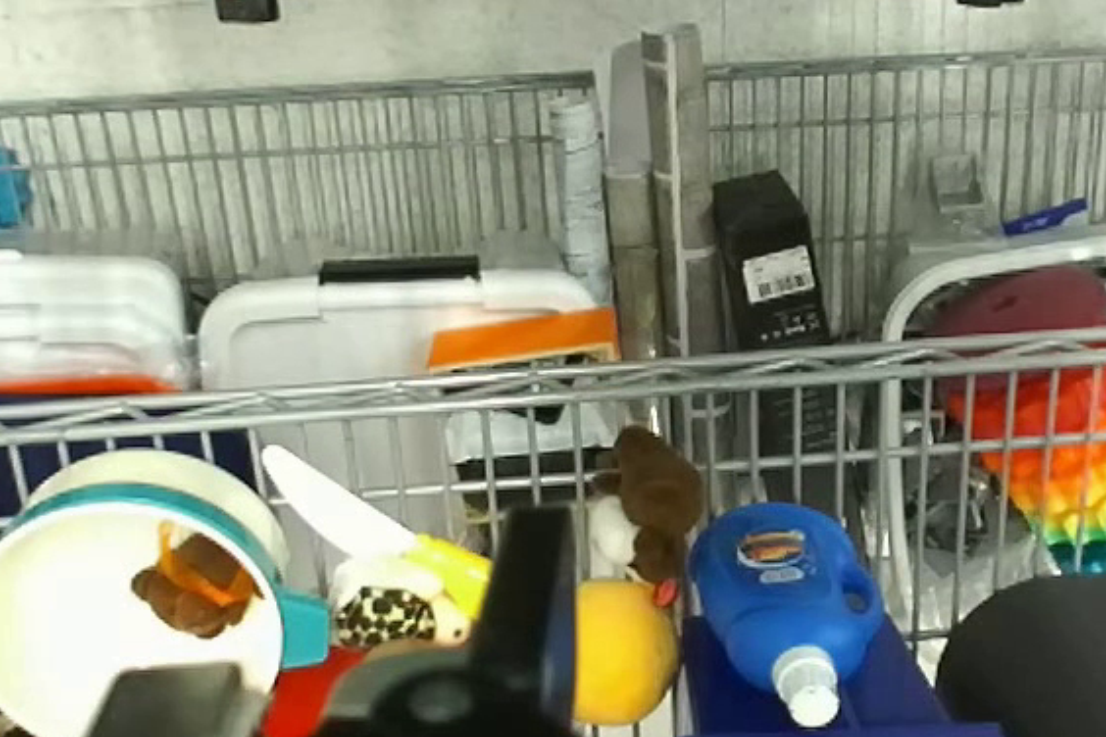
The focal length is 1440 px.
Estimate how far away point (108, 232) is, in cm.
122.5
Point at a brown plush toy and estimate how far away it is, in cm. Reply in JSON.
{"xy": [650, 506], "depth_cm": 62.2}
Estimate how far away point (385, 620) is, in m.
0.62
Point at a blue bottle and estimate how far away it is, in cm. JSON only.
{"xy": [789, 598], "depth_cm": 59.6}
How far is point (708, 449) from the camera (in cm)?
65.8
